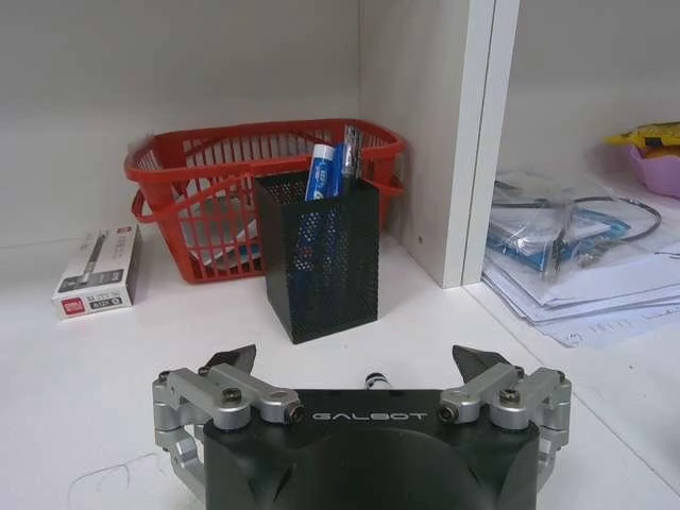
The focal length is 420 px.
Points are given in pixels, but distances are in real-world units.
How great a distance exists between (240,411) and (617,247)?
41.1 cm

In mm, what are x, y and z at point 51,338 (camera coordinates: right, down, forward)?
(-224, 63, 324)

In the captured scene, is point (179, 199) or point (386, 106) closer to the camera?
point (179, 199)

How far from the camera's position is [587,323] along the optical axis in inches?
12.43

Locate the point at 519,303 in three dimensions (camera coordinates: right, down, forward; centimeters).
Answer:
(14.9, 3.6, 33.5)

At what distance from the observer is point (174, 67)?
1.460 ft

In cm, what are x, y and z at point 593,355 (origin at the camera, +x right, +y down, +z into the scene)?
(18.0, 6.8, 28.6)

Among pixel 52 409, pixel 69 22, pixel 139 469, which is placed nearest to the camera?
pixel 139 469

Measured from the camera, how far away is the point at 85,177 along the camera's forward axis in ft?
1.542

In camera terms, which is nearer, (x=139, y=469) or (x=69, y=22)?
(x=139, y=469)

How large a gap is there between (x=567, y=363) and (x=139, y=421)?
279 mm

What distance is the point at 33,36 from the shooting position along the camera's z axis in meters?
0.403

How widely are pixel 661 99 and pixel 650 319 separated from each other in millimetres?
483

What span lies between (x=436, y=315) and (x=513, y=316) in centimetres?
6.1

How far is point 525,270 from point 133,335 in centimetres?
33.0

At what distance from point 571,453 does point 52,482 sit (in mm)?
275

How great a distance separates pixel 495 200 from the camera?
41.7 centimetres

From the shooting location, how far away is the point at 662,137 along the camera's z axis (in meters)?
0.539

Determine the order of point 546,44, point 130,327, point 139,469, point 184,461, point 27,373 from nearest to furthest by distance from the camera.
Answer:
1. point 184,461
2. point 139,469
3. point 27,373
4. point 130,327
5. point 546,44

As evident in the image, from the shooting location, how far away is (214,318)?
0.341m

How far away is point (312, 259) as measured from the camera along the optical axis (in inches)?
11.19

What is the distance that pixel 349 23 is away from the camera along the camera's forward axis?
1.545 feet

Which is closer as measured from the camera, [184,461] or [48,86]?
[184,461]
